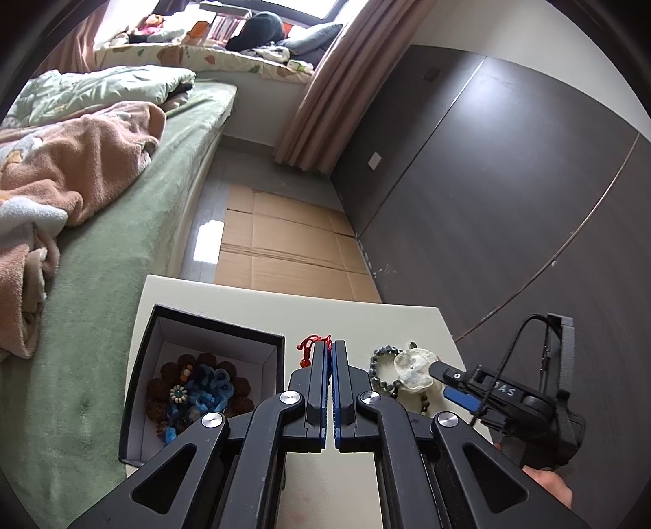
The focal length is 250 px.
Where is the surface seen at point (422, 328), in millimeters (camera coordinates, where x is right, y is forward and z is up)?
(146, 361, -69)

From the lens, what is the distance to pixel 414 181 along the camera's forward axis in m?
0.962

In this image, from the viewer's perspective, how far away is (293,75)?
3.577 ft

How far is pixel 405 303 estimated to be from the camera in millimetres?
942

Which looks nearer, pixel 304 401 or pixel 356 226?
pixel 304 401

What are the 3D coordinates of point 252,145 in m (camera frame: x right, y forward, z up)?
(-0.489, 1.409, 0.896)

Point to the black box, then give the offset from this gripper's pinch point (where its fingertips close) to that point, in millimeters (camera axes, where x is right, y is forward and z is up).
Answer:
(220,328), offset (-79, 41, 2)

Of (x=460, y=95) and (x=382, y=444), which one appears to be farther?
(x=460, y=95)

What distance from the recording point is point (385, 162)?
1154mm

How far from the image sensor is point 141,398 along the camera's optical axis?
0.408 ft

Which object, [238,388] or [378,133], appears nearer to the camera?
[238,388]

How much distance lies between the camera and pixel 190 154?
1.377 feet

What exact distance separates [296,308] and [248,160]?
1.440 metres

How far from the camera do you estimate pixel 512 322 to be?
55.2 centimetres

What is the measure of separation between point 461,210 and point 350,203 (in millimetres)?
769

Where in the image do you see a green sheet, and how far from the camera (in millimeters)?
(122, 252), 212 millimeters

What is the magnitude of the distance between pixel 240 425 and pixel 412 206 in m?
1.040

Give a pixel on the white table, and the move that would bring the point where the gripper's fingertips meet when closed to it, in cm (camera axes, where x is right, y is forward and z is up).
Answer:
[366,322], offset (5.1, 18.8, -1.6)

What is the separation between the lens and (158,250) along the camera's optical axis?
0.282 meters

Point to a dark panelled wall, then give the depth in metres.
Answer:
(488,204), 0.652 metres

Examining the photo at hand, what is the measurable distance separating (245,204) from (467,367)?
3.670 feet

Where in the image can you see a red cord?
(306, 355)
